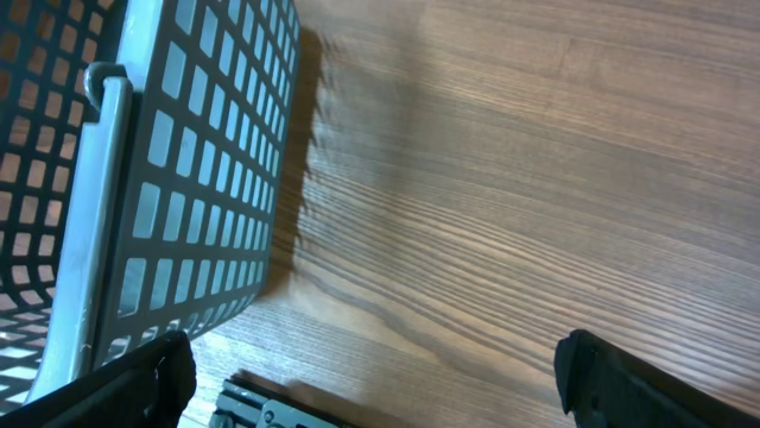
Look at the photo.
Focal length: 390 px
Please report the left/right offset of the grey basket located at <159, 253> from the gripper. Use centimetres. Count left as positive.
11.5
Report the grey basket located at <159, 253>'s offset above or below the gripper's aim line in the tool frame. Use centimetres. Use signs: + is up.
-3.4
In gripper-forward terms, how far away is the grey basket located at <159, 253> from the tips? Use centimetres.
10.0
